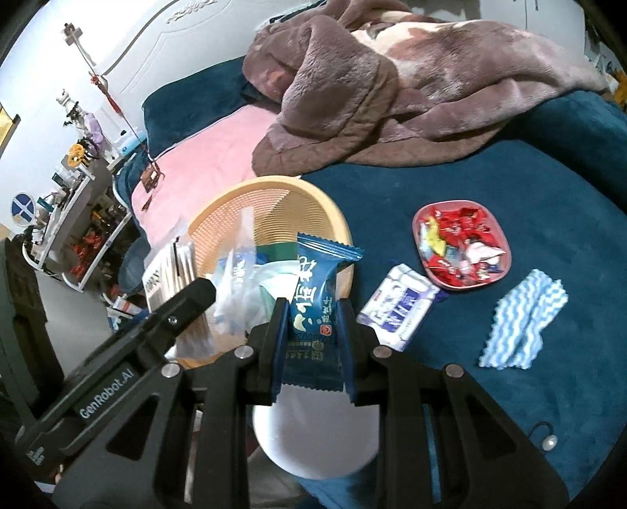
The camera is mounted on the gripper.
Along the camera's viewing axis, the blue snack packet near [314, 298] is 113 mm out.
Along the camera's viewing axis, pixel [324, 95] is 341 mm out.
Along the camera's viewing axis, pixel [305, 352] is 105 mm out.
